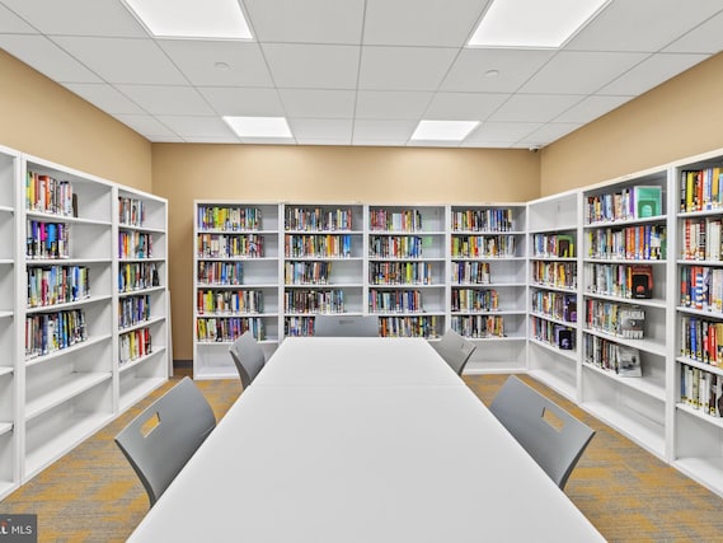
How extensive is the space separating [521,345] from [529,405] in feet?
11.9

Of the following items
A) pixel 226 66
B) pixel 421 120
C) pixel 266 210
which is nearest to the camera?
pixel 226 66

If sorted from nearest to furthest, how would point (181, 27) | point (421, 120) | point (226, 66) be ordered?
1. point (181, 27)
2. point (226, 66)
3. point (421, 120)

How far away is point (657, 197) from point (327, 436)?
123 inches

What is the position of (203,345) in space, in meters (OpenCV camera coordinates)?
(-1.93, 0.90, 4.75)

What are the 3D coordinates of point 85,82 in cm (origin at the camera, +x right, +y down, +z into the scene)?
(-223, -153, 313)

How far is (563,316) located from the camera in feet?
13.5

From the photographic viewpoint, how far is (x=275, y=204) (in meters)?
4.61

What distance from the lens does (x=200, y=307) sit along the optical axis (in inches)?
180

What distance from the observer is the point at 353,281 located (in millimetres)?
4855

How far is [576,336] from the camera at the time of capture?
13.3 feet

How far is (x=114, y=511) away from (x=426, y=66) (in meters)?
3.51

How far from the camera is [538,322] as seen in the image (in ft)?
15.5

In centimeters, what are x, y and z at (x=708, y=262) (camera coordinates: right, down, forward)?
(210, -5, 241)

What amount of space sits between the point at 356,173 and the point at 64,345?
3.52m

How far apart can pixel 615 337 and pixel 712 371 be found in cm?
86

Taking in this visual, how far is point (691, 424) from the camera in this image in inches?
107

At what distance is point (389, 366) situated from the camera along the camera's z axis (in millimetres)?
2257

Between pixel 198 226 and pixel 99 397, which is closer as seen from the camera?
pixel 99 397

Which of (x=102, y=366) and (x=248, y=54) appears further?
(x=102, y=366)

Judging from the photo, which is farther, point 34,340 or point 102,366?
point 102,366

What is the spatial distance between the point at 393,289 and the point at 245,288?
1.81 m

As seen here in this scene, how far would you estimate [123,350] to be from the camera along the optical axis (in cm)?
369
